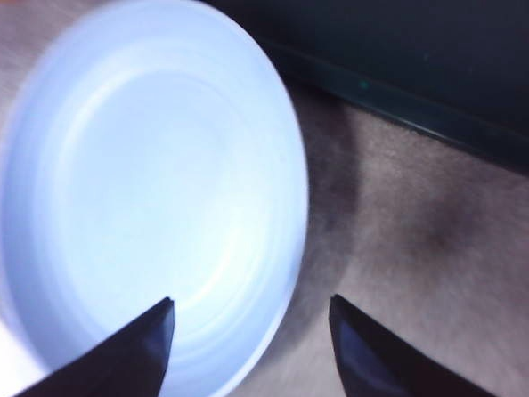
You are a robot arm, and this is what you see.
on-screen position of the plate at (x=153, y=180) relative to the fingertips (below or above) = above
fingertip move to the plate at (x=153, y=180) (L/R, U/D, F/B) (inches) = 2.1 left; 0.4 up; 4.1 forward
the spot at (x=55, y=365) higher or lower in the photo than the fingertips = lower
